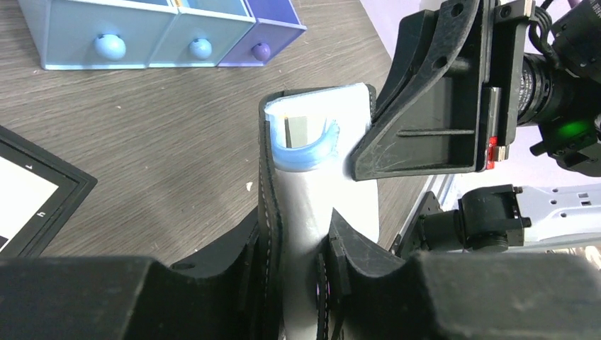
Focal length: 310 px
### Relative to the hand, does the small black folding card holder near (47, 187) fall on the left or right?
Left

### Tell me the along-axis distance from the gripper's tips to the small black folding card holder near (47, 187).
27 millimetres

